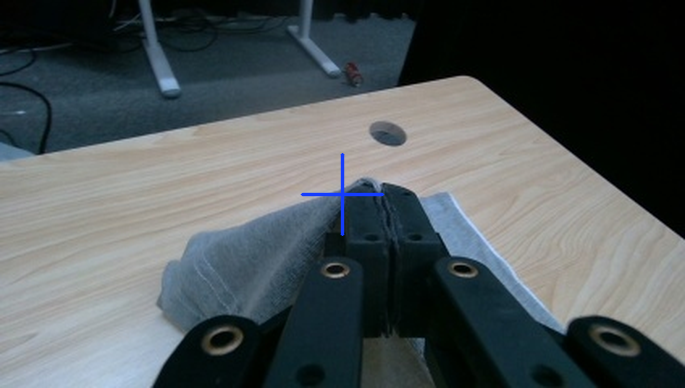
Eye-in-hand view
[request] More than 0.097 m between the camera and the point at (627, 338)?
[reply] no
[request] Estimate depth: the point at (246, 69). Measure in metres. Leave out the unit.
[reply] 1.63
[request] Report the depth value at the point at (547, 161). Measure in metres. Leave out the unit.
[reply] 0.48
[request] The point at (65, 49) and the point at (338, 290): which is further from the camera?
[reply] point at (65, 49)
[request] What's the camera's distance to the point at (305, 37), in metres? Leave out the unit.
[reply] 1.86
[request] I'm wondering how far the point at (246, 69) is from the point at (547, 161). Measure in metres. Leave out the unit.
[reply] 1.46
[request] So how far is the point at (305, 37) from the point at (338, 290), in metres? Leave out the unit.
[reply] 2.00
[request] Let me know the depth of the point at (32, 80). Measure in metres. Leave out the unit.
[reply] 1.31
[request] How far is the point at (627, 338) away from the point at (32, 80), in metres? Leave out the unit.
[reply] 1.80
